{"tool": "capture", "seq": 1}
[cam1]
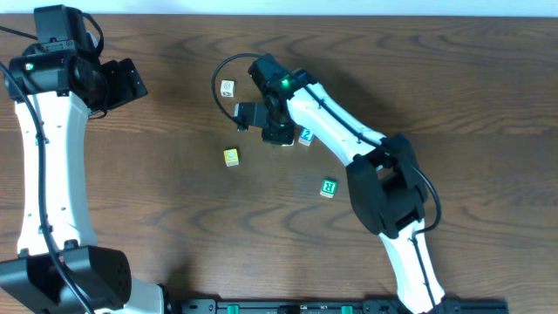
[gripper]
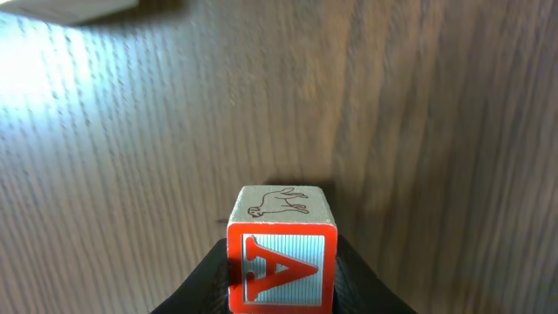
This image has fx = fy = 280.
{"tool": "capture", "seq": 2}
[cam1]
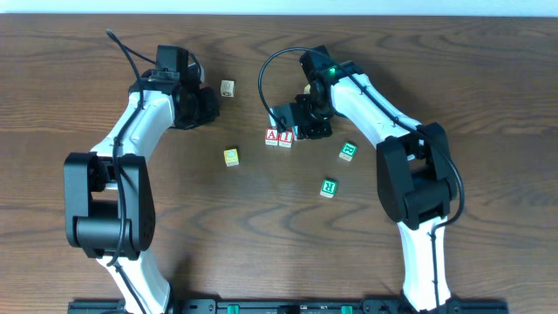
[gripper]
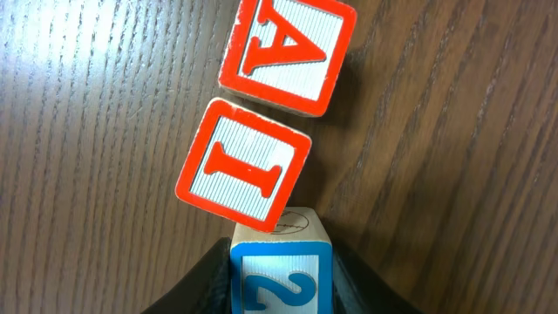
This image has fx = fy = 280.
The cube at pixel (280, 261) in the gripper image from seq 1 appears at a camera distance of 75 mm.
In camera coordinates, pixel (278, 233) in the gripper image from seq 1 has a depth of 74 mm.
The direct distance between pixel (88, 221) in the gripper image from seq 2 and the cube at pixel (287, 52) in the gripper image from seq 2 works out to 98 mm.
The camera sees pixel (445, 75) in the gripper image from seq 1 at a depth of 111 mm.
